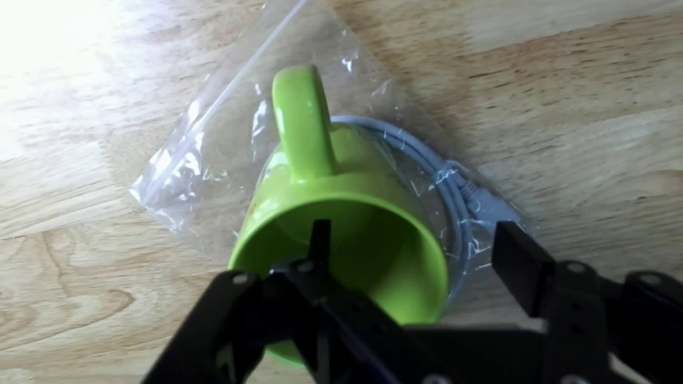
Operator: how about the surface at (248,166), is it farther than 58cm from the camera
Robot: no
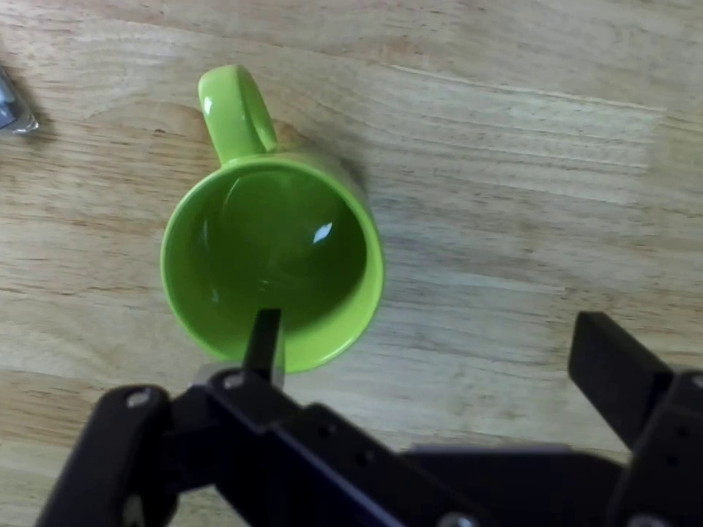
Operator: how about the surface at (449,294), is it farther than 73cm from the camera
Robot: no
